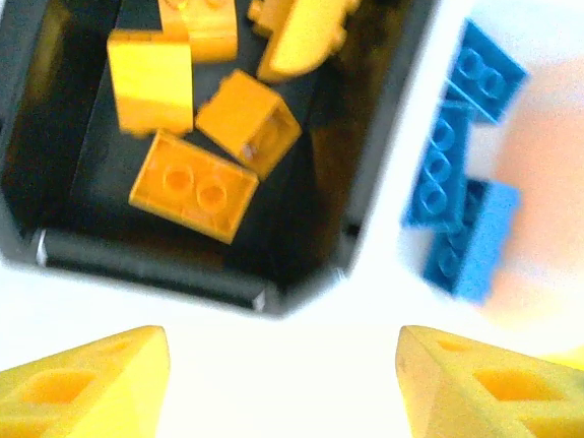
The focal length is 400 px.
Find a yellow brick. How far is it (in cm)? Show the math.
Position in the image: (150, 67)
Opposite edges: (149, 32), (152, 131)
Span in the image = sqrt((152 - 149)^2 + (131 - 32)^2) = 99 px
True span: about 4.0 cm
Distance from the camera = focal length * true span / span in the image = 400 * 4.0 / 99 = 16.2 cm
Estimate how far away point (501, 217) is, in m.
0.204
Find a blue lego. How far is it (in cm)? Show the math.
Position in the image: (464, 255)
Opposite edges: (452, 295), (490, 182)
Span in the image = sqrt((490 - 452)^2 + (295 - 182)^2) = 119 px
True span: about 6.2 cm
Distance from the camera = focal length * true span / span in the image = 400 * 6.2 / 119 = 20.8 cm
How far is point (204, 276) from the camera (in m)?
0.163
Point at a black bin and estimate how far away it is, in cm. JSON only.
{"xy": [52, 168], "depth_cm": 15.2}
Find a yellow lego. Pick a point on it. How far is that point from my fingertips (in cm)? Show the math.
Where the fingertips would meet: pixel (282, 346), depth: about 9.3 cm
Yellow lego: pixel (248, 118), depth: about 17.2 cm
Forward = object depth - fingertip depth = 17.2 - 9.3 = 7.9 cm
Right of the fingertips: about -1.4 cm
Down from the fingertips: about -6.8 cm
Distance = sqrt(forward^2 + right^2 + down^2) = sqrt(7.9^2 + (-1.4)^2 + (-6.8)^2) = 10.5 cm
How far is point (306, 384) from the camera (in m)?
0.231
